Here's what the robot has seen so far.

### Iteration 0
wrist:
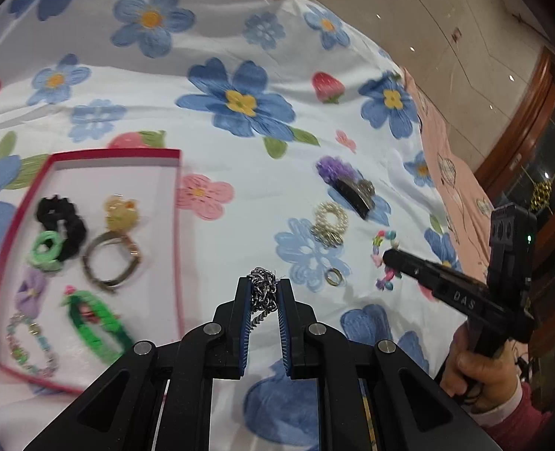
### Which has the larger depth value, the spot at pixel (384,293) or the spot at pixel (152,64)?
The spot at pixel (152,64)

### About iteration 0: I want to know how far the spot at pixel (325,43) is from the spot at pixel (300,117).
About 260 millimetres

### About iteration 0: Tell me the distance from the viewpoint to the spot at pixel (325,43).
About 495 millimetres


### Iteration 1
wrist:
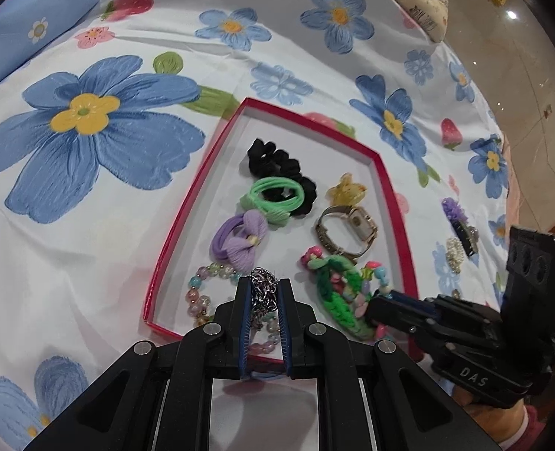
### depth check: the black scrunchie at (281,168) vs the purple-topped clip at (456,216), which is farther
The purple-topped clip

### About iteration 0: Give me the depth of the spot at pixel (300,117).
About 551 millimetres

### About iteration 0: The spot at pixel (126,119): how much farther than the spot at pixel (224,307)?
About 210 millimetres


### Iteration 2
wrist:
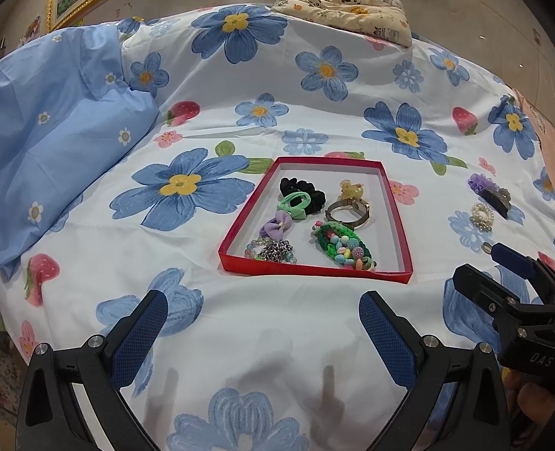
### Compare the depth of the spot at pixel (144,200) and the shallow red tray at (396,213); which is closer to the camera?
The shallow red tray at (396,213)

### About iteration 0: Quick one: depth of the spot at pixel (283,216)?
About 316 millimetres

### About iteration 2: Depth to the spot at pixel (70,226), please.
About 301 millimetres

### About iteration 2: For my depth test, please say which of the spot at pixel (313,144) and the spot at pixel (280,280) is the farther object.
The spot at pixel (313,144)

